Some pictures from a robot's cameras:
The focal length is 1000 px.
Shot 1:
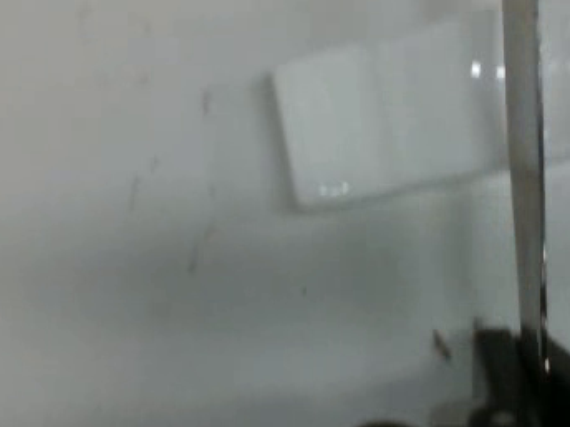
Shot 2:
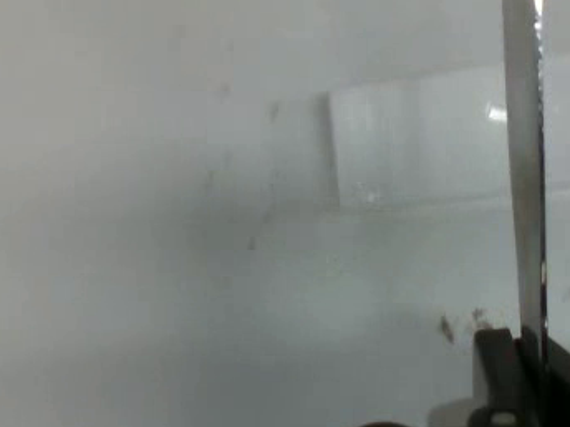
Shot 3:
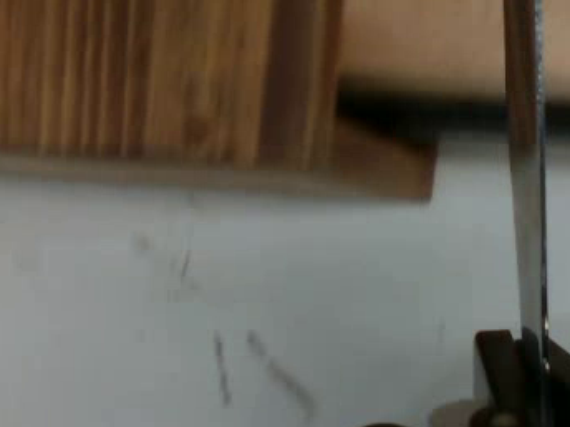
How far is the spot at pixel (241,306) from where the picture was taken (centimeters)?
40.5 centimetres
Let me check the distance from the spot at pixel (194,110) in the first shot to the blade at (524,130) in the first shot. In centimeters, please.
6.7 centimetres
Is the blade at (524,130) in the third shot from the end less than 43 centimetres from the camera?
Yes
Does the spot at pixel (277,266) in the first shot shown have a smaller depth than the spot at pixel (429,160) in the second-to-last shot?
Yes
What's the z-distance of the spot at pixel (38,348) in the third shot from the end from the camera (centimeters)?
21.3 centimetres
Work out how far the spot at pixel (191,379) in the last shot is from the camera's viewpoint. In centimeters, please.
41.0 centimetres
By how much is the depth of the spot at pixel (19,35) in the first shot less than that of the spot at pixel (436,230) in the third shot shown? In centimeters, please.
16.3 centimetres
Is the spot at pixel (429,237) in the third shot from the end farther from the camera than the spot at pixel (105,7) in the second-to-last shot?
No
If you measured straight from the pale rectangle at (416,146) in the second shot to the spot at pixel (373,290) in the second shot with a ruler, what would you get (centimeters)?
3.8 centimetres
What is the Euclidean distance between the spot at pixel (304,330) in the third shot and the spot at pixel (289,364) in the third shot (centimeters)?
1.5 centimetres
